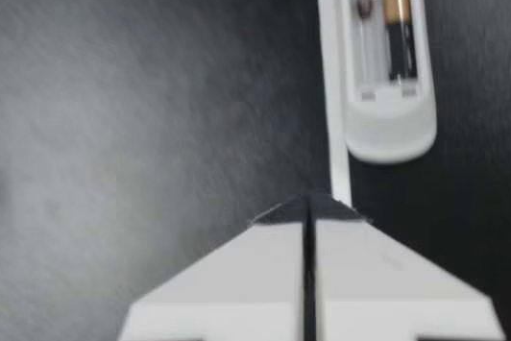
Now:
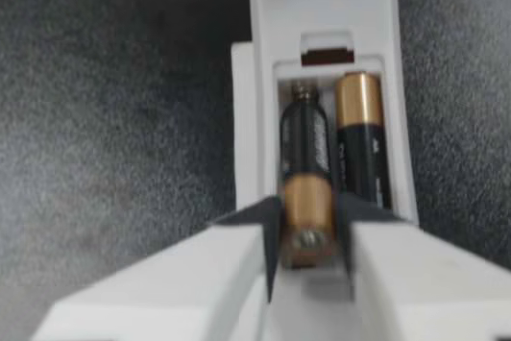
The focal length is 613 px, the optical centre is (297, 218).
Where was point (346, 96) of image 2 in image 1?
[389, 3]
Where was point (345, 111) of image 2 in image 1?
[388, 13]
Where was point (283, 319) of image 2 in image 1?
[357, 133]
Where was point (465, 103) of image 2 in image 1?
[463, 3]
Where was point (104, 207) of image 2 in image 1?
[245, 78]
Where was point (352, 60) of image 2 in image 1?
out of view
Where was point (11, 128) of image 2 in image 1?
[183, 33]
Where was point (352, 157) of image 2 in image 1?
[394, 39]
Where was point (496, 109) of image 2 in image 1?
[482, 5]
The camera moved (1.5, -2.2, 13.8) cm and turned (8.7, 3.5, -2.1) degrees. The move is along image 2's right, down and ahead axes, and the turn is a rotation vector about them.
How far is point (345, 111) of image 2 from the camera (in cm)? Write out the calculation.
Same point in image 1: (388, 13)
Lens distortion: small
With the camera's turn undone = (388, 13) rotated by (-8.7, -3.5, 2.1) degrees = (353, 116)
Parallax in x = 353 - 345 = 8 px, too small to triangulate
Estimated depth ≈ 17.7 cm
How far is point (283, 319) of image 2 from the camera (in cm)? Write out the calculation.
Same point in image 1: (357, 133)
Lens distortion: small
With the camera's turn undone = (357, 133) rotated by (-8.7, -3.5, 2.1) degrees = (320, 228)
Parallax in y = 228 - 319 = -91 px
Pixels from centre = 228 - 218 = 10 px
Depth = (focal length × move down - pixels from centre × move ahead) / parallax = (613 × (-2.2) - 10 × 13.8) / (-91) = (-1348.6 - 138) / (-91) = -1486.6 / (-91) = 16.3 cm
